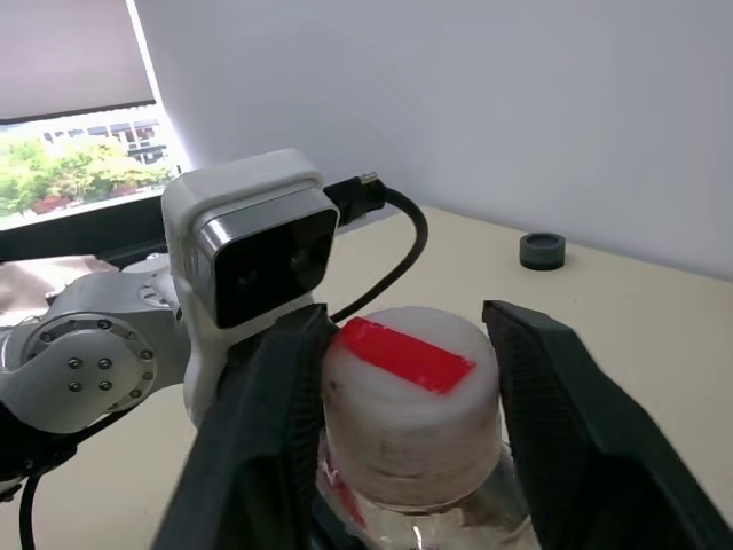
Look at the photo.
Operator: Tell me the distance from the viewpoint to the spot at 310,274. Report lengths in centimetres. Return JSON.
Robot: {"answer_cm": 15.5}
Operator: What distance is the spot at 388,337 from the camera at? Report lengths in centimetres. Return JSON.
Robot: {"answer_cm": 9.1}
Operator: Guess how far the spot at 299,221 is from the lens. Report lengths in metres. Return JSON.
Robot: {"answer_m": 0.133}
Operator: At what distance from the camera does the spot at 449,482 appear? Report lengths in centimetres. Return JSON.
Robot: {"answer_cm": 8.5}
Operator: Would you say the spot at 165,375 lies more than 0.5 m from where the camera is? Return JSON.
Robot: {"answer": false}
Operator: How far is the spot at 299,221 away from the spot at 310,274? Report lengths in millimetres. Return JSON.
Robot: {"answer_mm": 27}
